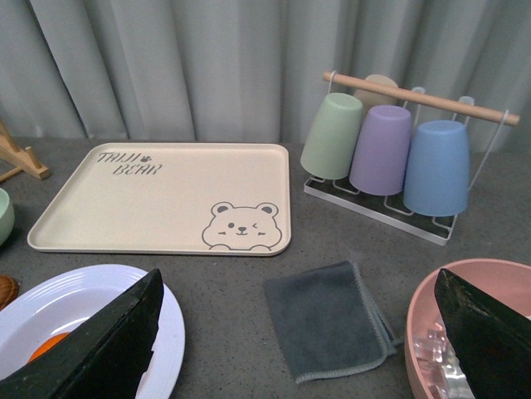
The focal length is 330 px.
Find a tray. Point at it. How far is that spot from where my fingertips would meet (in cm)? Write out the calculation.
Where the fingertips would meet: pixel (291, 277), depth ≈ 10.0 cm
Tray: pixel (191, 199), depth ≈ 55.3 cm
Forward = object depth − fingertip depth = 55.3 − 10.0 = 45.3 cm
Right of the fingertips ≈ -13.3 cm
Down from the fingertips ≈ -2.9 cm
Straight-line distance = √(forward² + right² + down²) = √(45.3² + (-13.3)² + (-2.9)²) = 47.3 cm
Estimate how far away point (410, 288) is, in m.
0.419
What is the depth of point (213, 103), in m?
0.642
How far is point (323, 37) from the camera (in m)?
0.555
